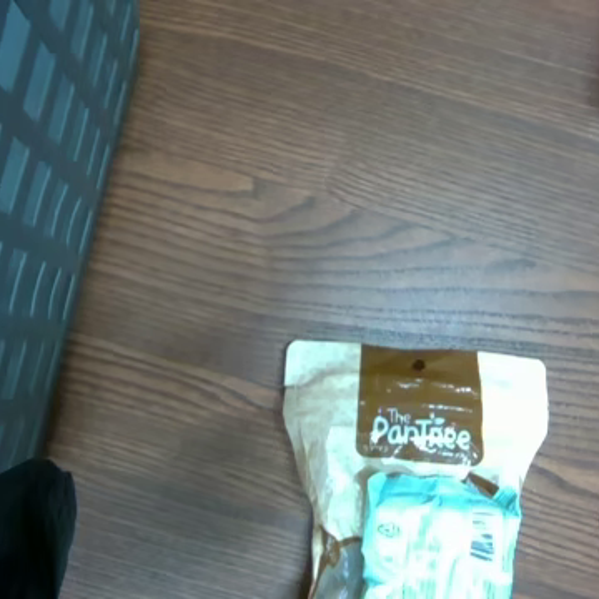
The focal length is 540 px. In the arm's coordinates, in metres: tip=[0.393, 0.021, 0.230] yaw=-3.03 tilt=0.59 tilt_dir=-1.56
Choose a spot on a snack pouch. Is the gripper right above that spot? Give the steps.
Snack pouch: pixel (416, 423)
Going straight down, the gripper lands at: (297, 408)
Gap right in the image ≈ 0.066 m
Gap up in the image ≈ -0.007 m
Image right, in the arm's axes = (cos(yaw), sin(yaw)) = (cos(-3.03), sin(-3.03)) = (-0.994, -0.111)
Image up, in the arm's axes = (-sin(yaw), cos(yaw)) = (0.111, -0.994)
Move = gap right × image right + gap up × image up = 0.066 × (-0.994, -0.111) + (-0.007) × (0.111, -0.994) = (-0.066, 0.000) m
Goal = tip + move = (0.393, 0.021) + (-0.066, 0.000) = (0.327, 0.021) m
Length of the move = √((-0.066)² + 0.000²) = 0.066 m
Lined up (within 0.02 m)? 0.066 ≥ 0.02, so no
